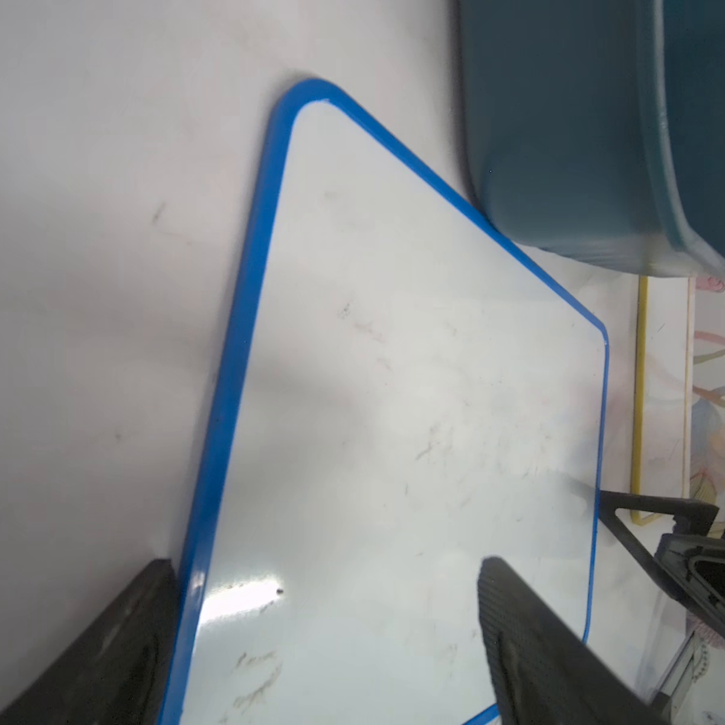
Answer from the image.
fingertip plane to the whiteboard seen at (x=403, y=446) - 5.8cm
end effector lateral offset to the whiteboard seen at (x=403, y=446) - 2.7cm right
